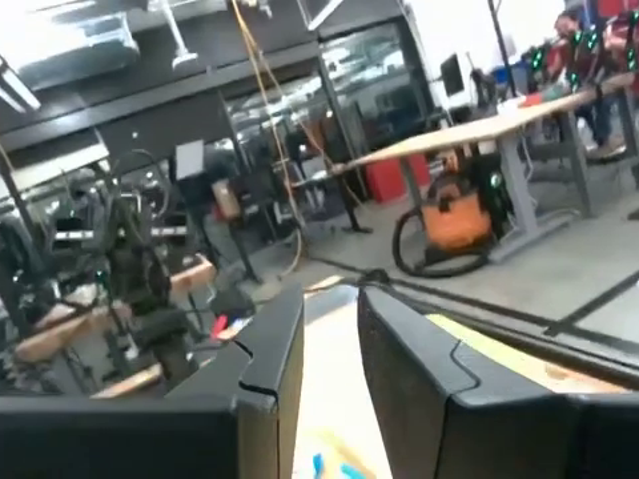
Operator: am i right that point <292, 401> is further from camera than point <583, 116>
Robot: No
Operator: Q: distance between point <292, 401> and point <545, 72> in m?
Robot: I'd say 3.85 m.
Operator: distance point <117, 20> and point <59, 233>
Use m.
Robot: Somewhere around 4.22 m.
